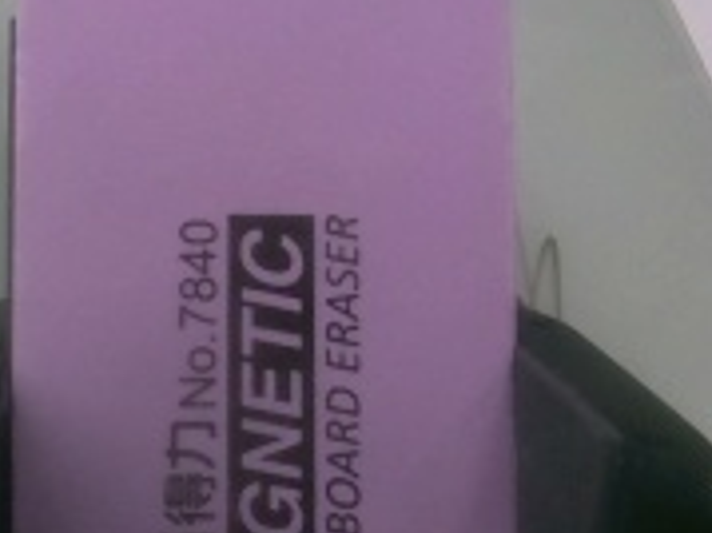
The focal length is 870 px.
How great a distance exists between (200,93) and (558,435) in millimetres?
47

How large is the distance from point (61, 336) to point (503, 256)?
4.5 centimetres

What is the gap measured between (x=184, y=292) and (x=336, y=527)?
0.090 feet

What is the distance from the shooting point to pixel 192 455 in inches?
3.26

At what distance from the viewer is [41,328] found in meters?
0.080

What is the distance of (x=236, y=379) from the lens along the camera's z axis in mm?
85

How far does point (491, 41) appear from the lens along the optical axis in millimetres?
96

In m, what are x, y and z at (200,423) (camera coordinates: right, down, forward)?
(-0.015, 0.015, 0.083)

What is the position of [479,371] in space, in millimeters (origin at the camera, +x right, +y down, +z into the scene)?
(12, 11, 91)

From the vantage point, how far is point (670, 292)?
0.198 m

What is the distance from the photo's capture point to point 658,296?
196 mm

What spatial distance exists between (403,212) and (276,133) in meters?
0.015

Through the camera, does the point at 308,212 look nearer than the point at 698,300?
Yes

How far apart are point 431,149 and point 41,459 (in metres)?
0.050

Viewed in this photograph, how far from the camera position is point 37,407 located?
7.9 centimetres

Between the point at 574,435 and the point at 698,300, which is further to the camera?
the point at 698,300

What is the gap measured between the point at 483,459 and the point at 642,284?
0.370 feet

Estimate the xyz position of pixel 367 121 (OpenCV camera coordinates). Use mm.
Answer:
(1, -15, 91)

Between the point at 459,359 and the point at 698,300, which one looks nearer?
the point at 459,359

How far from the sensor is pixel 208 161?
8.6 cm

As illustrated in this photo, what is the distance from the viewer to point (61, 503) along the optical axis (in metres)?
0.079
